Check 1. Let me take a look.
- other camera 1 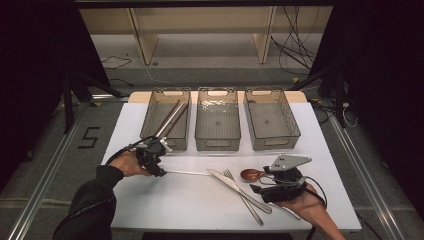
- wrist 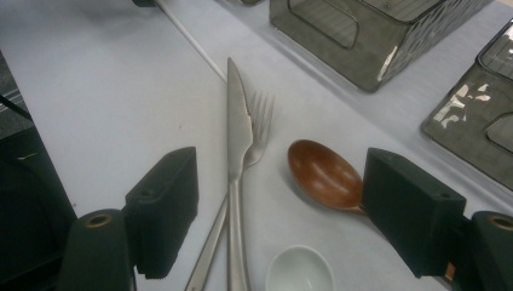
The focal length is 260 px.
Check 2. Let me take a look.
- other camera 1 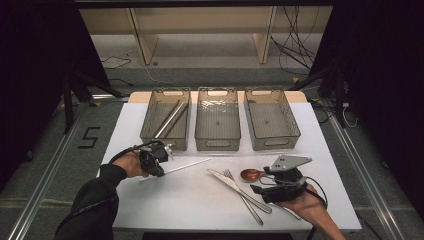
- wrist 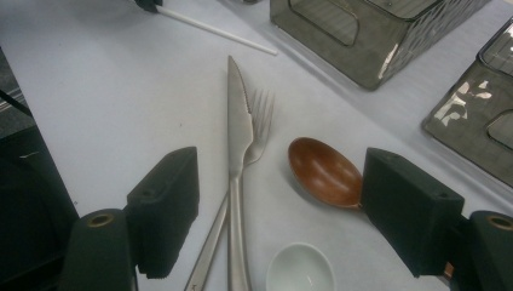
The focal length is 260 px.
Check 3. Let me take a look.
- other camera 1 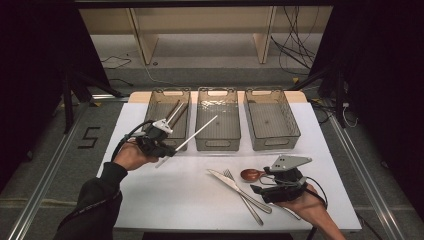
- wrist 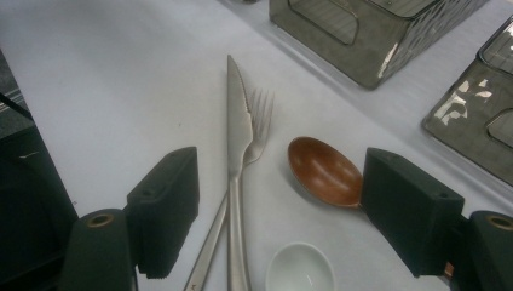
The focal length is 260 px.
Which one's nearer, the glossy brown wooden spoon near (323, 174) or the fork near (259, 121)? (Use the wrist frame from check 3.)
glossy brown wooden spoon
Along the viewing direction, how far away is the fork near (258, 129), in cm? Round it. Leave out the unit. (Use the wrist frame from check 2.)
23
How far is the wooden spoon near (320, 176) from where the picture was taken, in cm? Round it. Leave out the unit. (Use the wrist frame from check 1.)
19
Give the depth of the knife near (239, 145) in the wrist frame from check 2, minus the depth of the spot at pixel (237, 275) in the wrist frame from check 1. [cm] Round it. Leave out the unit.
4
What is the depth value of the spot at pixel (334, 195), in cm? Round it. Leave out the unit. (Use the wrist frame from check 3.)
19
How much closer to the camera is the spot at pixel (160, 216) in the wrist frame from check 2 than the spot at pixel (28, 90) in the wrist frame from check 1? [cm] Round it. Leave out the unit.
20
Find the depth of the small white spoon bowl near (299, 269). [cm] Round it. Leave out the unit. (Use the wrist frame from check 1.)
16
